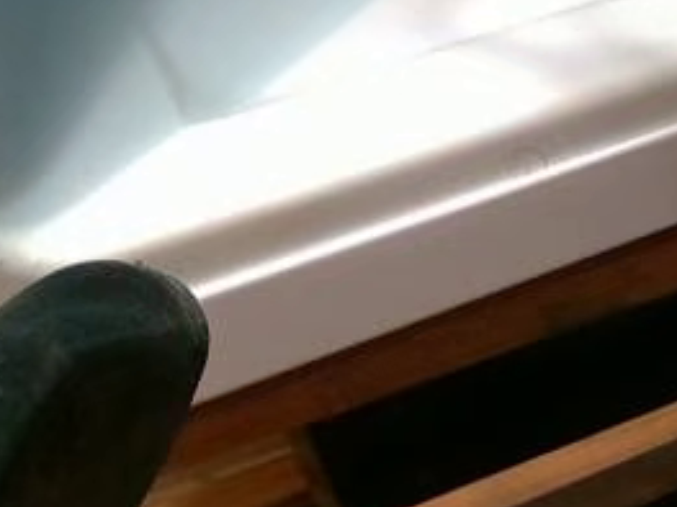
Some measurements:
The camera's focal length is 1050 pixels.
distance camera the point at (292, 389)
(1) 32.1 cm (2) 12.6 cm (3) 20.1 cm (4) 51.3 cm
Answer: (3)
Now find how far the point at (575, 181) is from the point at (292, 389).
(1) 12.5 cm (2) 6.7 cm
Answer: (2)
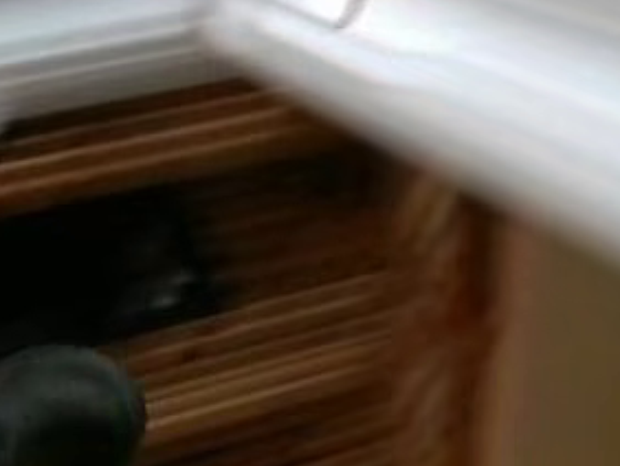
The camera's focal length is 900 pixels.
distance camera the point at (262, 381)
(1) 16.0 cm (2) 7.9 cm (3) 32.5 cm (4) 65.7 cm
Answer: (4)
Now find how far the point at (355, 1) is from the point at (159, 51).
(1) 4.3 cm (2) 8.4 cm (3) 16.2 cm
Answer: (3)
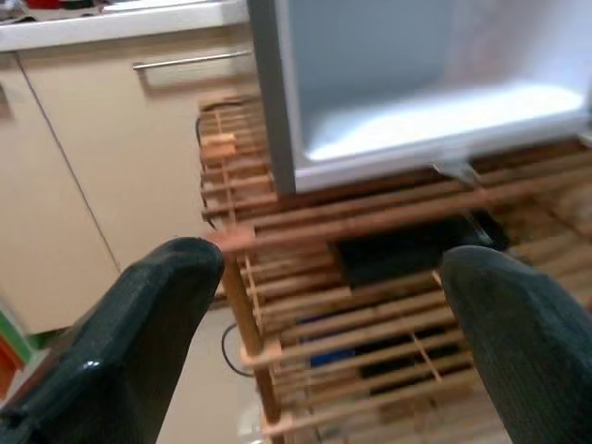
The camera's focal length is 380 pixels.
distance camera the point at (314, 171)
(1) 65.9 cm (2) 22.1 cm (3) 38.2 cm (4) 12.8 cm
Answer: (3)
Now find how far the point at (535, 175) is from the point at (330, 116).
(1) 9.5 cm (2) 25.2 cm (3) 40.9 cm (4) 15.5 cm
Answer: (2)
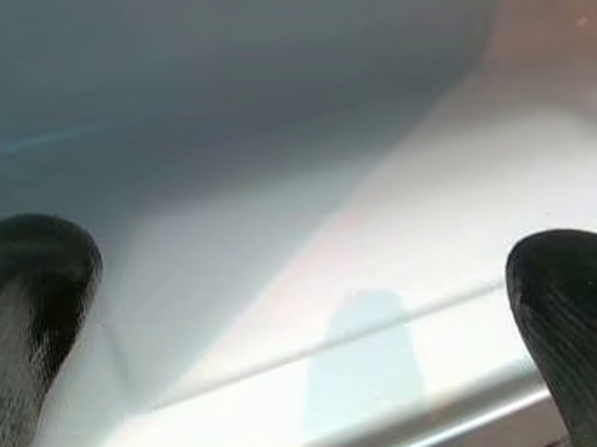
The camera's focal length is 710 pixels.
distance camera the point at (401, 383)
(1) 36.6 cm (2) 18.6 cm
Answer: (2)
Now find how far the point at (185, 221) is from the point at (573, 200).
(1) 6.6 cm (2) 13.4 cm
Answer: (2)
